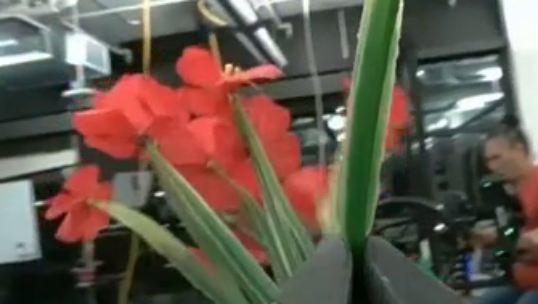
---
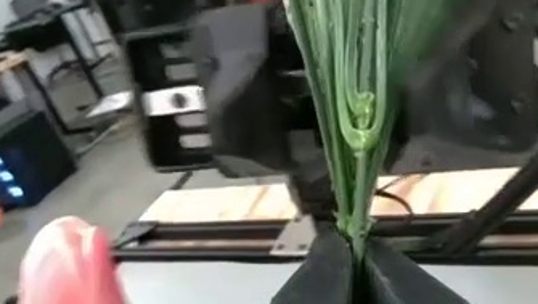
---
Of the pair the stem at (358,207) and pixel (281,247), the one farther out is pixel (281,247).
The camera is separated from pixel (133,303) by 0.689 metres.
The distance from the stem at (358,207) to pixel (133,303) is 0.636 metres.
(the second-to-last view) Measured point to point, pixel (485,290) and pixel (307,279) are 2.379 metres apart.
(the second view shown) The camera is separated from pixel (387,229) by 0.594 metres.
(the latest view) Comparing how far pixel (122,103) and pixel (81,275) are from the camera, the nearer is pixel (81,275).
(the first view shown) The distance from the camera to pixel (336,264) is 0.088 metres.
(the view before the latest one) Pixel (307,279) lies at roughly 0.083 metres from the camera.
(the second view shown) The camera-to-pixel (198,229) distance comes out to 0.777 metres.
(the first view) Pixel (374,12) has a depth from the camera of 0.096 metres.
